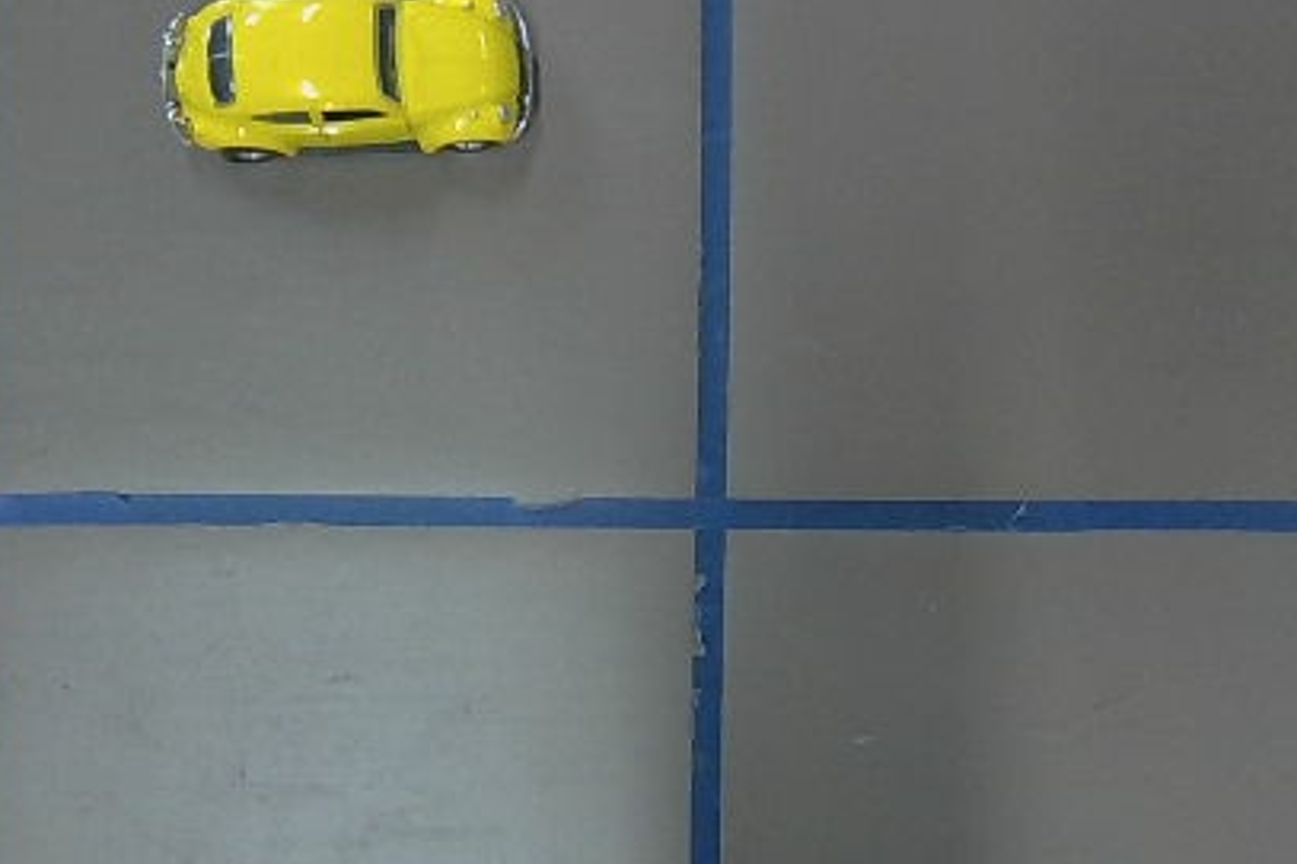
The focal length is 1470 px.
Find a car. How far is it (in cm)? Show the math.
Position in the image: (269, 74)
Edges: (164, 82), (533, 65)
Apparent size = √((533 - 164)² + (82 - 65)²) = 369 px
Physical size ≈ 11.4 cm
Depth = focal length × physical size / apparent size = 1470 × 11.4 / 369 = 45.4 cm
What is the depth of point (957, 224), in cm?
47.9
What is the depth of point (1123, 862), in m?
0.491
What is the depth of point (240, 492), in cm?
48.0
